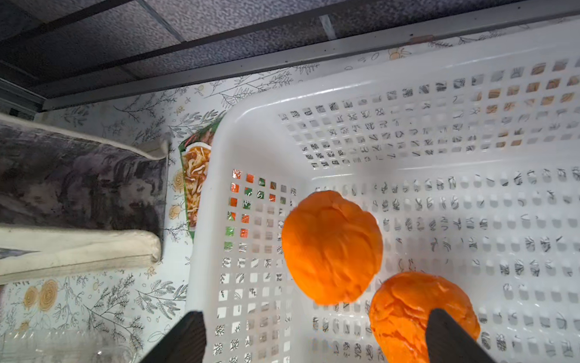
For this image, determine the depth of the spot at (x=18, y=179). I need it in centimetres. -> 30.0 centimetres
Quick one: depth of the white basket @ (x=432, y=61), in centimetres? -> 17.1 centimetres
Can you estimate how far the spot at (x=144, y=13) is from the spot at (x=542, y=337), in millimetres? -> 495 millimetres
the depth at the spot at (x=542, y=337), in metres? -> 0.195 metres
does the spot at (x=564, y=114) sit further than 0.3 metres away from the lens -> nope
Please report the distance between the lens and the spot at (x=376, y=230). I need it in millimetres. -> 190 millimetres
